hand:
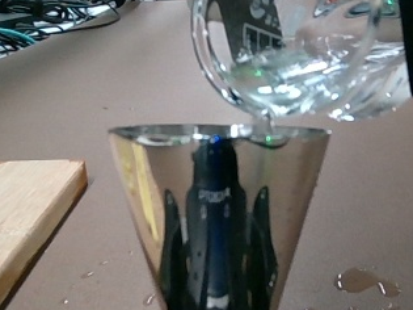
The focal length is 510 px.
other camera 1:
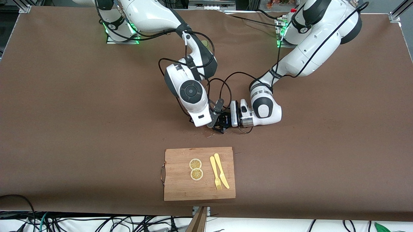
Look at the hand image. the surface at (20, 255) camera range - 11 inches
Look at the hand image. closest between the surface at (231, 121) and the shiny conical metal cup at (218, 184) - the shiny conical metal cup at (218, 184)
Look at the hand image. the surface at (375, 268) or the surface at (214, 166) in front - the surface at (214, 166)
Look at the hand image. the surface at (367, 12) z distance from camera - 7 inches
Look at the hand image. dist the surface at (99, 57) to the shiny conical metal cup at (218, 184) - 27 inches
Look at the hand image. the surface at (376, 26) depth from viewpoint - 7 inches
